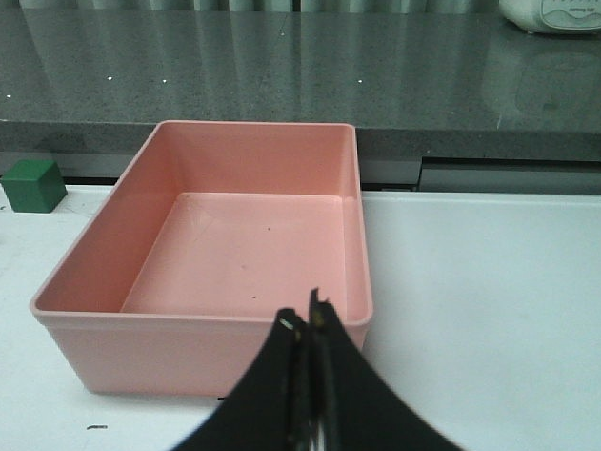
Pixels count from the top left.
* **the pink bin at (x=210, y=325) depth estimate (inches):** 12.7
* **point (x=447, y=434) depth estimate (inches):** 14.3
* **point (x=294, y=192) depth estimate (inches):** 24.4
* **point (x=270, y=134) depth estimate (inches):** 22.5
